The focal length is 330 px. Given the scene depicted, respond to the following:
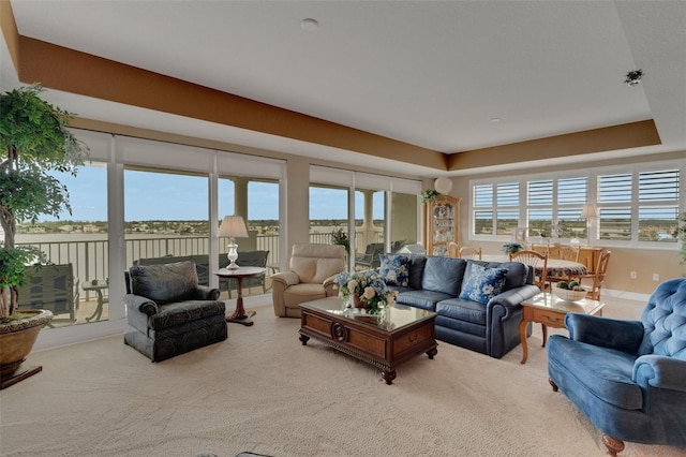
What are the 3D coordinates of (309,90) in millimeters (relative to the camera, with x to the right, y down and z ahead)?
(-384, -1567, 3709)

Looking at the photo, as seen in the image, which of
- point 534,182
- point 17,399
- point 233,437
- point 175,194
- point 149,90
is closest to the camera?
point 233,437

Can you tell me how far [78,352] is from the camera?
3.33m

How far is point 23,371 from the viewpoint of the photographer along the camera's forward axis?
2791 millimetres

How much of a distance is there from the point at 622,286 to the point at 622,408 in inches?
206

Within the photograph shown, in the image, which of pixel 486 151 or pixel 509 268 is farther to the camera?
pixel 486 151

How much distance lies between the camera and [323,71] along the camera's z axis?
320 centimetres

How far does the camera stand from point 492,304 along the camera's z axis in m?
3.15

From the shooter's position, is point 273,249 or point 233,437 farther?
point 273,249

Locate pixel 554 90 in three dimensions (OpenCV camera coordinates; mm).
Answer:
(2341, -1523, 3605)

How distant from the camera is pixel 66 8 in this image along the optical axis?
7.47ft

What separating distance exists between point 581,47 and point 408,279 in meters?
2.96

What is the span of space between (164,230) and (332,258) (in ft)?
7.75

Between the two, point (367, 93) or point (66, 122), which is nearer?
point (66, 122)

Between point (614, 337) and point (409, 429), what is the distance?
5.42 feet

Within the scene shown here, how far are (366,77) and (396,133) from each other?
89.7 inches

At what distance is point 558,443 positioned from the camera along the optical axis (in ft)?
6.46

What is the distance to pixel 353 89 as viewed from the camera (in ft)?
12.0

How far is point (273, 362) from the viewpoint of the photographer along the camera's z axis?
121 inches

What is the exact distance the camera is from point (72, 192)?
12.2 ft

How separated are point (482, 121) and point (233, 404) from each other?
4702 mm

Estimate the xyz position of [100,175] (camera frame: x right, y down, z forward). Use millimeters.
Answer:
(-2871, -627, 3855)

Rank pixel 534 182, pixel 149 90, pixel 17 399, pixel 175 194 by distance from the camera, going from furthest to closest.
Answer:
pixel 534 182 > pixel 175 194 > pixel 149 90 > pixel 17 399
